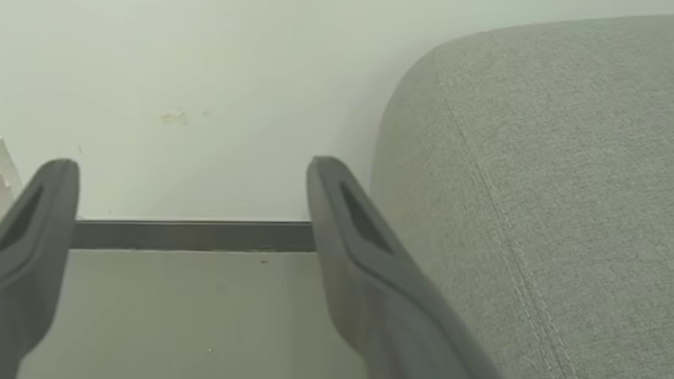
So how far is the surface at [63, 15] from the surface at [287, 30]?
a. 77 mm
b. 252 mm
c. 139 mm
b. 252 mm
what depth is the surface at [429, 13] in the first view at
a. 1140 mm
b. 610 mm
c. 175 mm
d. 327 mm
b. 610 mm
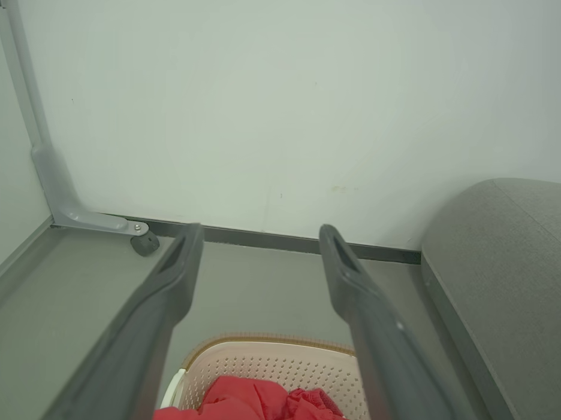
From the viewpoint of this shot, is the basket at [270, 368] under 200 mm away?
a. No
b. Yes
a. No
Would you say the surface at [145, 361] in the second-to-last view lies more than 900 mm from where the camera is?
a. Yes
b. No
b. No
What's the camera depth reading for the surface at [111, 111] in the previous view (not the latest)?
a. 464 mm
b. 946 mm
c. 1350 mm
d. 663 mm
d. 663 mm
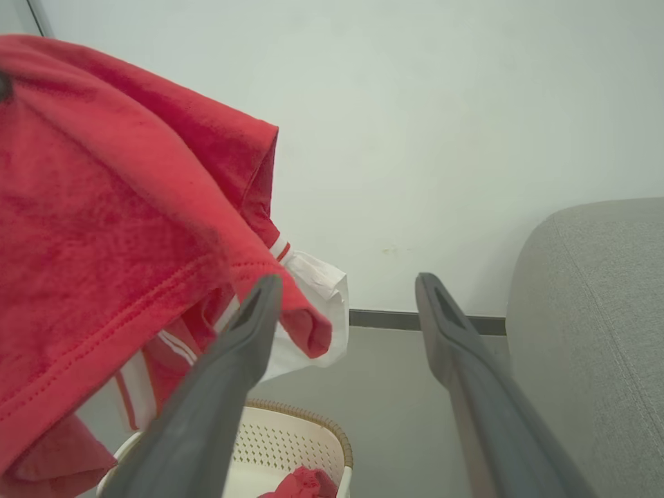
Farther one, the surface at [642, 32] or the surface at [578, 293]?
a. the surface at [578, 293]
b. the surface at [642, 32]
b. the surface at [642, 32]
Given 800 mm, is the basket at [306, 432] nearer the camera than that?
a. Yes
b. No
a. Yes
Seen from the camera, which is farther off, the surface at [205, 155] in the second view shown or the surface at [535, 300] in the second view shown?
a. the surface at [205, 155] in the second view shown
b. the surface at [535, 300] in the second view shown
a. the surface at [205, 155] in the second view shown
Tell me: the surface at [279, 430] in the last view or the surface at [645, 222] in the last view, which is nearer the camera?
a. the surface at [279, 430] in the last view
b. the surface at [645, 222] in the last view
b. the surface at [645, 222] in the last view
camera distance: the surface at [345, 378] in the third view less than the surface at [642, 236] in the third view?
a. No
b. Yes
a. No
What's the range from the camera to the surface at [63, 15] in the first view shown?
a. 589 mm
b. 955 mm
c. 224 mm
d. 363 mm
a. 589 mm
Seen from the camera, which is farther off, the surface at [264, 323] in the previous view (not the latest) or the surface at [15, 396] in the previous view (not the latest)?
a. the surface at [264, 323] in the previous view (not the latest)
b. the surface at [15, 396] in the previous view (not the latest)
a. the surface at [264, 323] in the previous view (not the latest)
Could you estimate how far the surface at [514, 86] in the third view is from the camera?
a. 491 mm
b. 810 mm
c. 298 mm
a. 491 mm
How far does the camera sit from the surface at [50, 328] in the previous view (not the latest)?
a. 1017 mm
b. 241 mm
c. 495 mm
c. 495 mm
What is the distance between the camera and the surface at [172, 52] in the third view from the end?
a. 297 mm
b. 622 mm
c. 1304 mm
b. 622 mm
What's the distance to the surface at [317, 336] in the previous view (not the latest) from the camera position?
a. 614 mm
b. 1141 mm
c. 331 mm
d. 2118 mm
a. 614 mm
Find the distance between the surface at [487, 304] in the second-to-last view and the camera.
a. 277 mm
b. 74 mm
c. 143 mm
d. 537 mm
d. 537 mm
